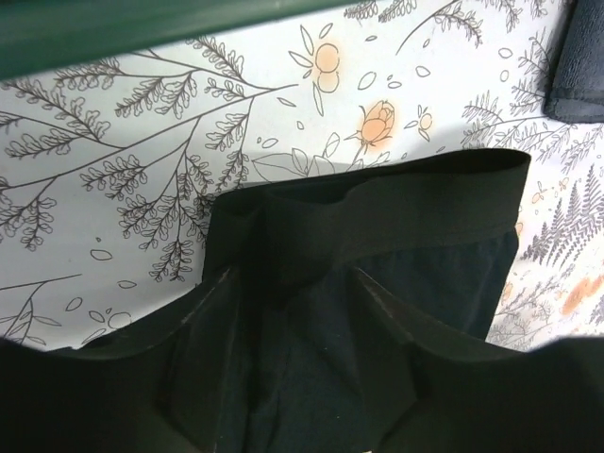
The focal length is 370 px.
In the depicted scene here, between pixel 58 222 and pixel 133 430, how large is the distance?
81mm

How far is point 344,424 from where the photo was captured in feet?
0.777

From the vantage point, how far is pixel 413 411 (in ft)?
0.213

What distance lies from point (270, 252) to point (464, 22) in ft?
0.437

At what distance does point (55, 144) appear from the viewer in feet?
0.350

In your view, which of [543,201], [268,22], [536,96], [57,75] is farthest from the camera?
[543,201]

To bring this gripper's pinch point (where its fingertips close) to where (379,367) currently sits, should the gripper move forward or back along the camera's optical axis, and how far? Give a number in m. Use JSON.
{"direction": "back", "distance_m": 0.060}

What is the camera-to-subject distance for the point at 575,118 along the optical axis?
22.5cm

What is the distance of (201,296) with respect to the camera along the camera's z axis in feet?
0.349

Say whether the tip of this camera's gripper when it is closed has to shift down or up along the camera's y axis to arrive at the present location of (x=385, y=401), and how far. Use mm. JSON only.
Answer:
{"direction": "down", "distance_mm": 21}

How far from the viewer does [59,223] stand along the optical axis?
116 mm

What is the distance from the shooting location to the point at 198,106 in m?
0.122

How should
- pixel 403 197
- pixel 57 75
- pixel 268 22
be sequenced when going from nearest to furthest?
pixel 57 75 → pixel 268 22 → pixel 403 197

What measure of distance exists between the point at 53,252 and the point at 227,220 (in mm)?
57

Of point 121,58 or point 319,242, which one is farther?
point 319,242

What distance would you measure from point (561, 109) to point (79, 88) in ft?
0.802

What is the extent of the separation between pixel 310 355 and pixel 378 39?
144 mm

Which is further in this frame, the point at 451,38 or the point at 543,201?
the point at 543,201

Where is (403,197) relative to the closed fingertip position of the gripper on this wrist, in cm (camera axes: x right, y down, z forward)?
(4.7, -3.2, 0.7)

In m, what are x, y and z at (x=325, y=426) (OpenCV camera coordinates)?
(0.019, 0.123, 0.230)

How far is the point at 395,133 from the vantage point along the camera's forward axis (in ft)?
0.552

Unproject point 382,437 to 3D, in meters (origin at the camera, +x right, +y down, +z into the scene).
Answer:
(0.021, 0.049, 0.087)

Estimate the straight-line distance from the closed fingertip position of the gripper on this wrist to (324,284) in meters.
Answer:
0.019

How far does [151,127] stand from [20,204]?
4.4 centimetres

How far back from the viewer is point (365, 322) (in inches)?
4.19

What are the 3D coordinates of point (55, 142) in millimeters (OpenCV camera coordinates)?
(-70, -26, 106)

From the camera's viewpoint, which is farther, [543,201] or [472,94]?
[543,201]
